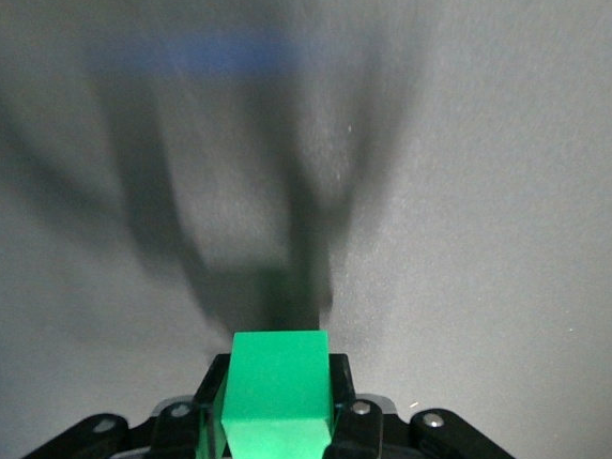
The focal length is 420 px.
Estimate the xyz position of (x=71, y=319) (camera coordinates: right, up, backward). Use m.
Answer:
(-0.094, -0.036, -0.164)

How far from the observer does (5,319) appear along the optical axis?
16.3cm

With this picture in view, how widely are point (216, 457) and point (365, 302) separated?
0.07m

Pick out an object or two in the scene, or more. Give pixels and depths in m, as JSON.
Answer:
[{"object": "green cube", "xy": [277, 393], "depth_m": 0.130}]

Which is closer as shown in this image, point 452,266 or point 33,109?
point 33,109

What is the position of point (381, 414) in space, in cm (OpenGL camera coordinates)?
(2.1, -5.2, -11.4)

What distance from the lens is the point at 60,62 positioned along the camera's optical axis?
0.11 meters

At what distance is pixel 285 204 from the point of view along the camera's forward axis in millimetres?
136

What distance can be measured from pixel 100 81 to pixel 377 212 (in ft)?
0.30

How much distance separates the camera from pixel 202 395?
130 millimetres

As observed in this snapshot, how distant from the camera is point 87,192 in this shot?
0.431 ft

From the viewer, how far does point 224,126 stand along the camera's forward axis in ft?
0.40

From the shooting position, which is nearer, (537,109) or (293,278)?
(537,109)

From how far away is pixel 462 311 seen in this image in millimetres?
166

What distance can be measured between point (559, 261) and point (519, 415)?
10.5 centimetres

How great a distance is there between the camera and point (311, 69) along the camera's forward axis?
112 millimetres

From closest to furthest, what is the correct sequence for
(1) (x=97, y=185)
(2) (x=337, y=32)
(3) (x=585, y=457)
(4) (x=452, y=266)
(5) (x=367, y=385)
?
(2) (x=337, y=32), (1) (x=97, y=185), (4) (x=452, y=266), (5) (x=367, y=385), (3) (x=585, y=457)
